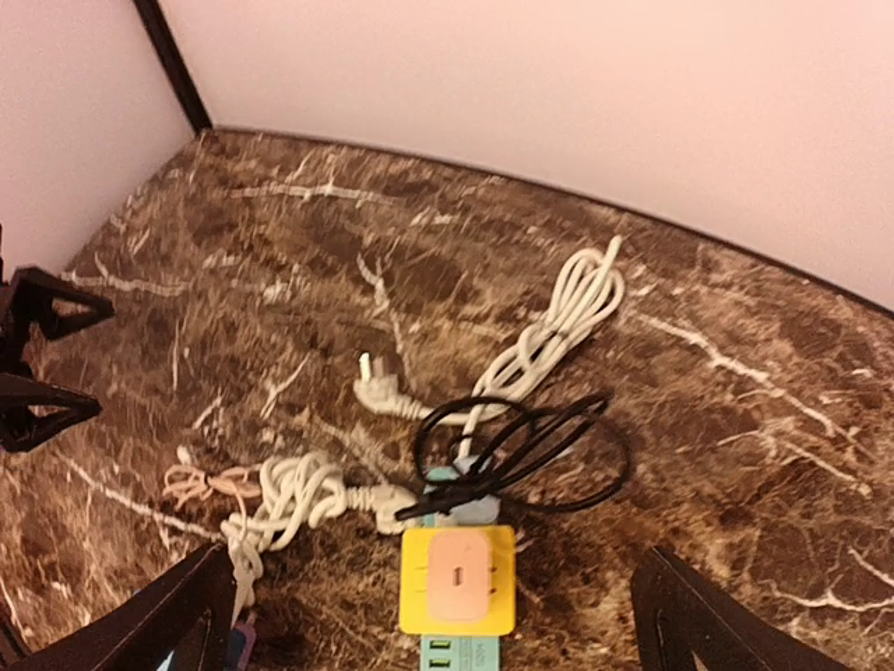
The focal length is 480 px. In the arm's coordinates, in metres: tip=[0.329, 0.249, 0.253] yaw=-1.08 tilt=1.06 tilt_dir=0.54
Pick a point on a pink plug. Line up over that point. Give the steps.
Pink plug: pixel (457, 551)
Spot straight below the gripper: (465, 607)
Gap right in the picture ≈ -0.002 m
Gap up in the picture ≈ 0.027 m
Picture right, in the arm's axes = (cos(yaw), sin(yaw)) = (cos(-1.08), sin(-1.08)) = (0.471, -0.882)
Picture up, in the arm's axes = (-sin(yaw), cos(yaw)) = (0.882, 0.471)
Move = gap right × picture right + gap up × picture up = -0.002 × (0.471, -0.882) + 0.027 × (0.882, 0.471) = (0.023, 0.014) m
Target = tip + move = (0.329, 0.249) + (0.023, 0.014) = (0.352, 0.263) m
Distance to move = √(0.023² + 0.014²) = 0.027 m
Lined up to begin with (within 0.02 m)? 0.027 ≥ 0.02, so no
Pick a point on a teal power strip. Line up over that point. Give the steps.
Teal power strip: pixel (454, 653)
Spot straight below the gripper: (465, 607)
Gap right in the picture ≈ -0.011 m
Gap up in the picture ≈ -0.026 m
Picture right, in the arm's axes = (cos(yaw), sin(yaw)) = (cos(-1.08), sin(-1.08)) = (0.471, -0.882)
Picture up, in the arm's axes = (-sin(yaw), cos(yaw)) = (0.882, 0.471)
Move = gap right × picture right + gap up × picture up = -0.011 × (0.471, -0.882) + (-0.026) × (0.882, 0.471) = (-0.028, -0.003) m
Target = tip + move = (0.329, 0.249) + (-0.028, -0.003) = (0.301, 0.246) m
Distance to move = √((-0.028)² + (-0.003)²) = 0.028 m
Lined up to begin with (within 0.02 m)? 0.028 ≥ 0.02, so no
